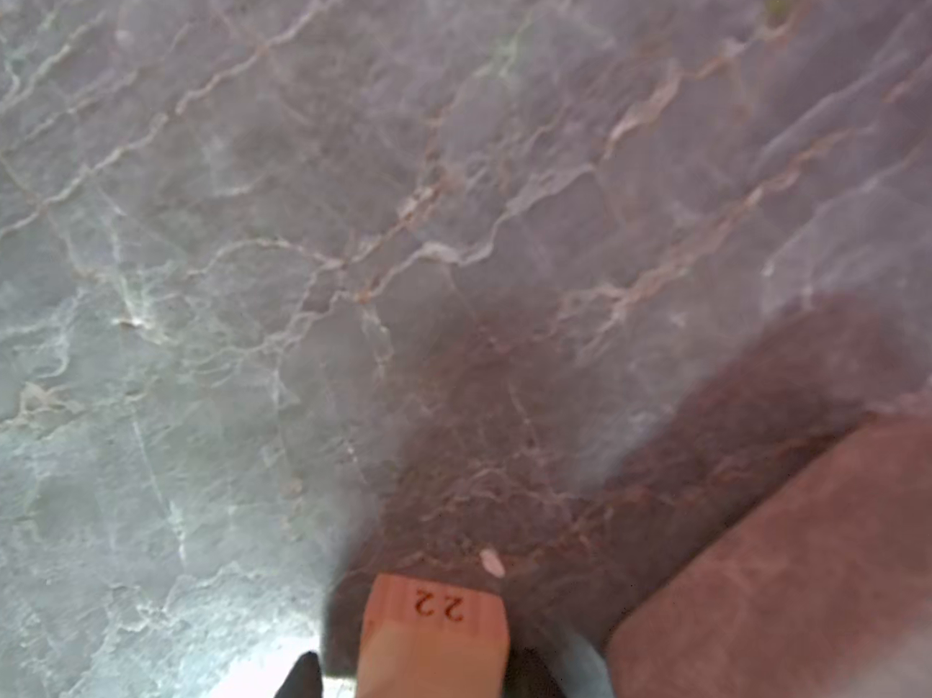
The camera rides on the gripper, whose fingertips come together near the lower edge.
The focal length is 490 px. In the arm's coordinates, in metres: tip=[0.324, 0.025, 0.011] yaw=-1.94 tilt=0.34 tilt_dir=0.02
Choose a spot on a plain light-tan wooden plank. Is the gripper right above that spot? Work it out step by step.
Plain light-tan wooden plank: pixel (435, 630)
Where the gripper would land: (414, 686)
Offset right in the picture ≈ 0.005 m
Offset up in the picture ≈ 0.017 m
Picture right, in the arm's axes = (cos(yaw), sin(yaw)) = (cos(-1.94), sin(-1.94)) = (-0.361, -0.933)
Picture up, in the arm's axes = (-sin(yaw), cos(yaw)) = (0.933, -0.361)
Move = offset right · picture right + offset up · picture up = 0.005 · (-0.361, -0.933) + 0.017 · (0.933, -0.361) = (0.014, -0.011) m
Goal = tip + move = (0.324, 0.025) + (0.014, -0.011) = (0.338, 0.014) m
Distance to move = √(0.014² + (-0.011)²) = 0.018 m
Lined up (within 0.02 m)? 0.018 < 0.02, so yes
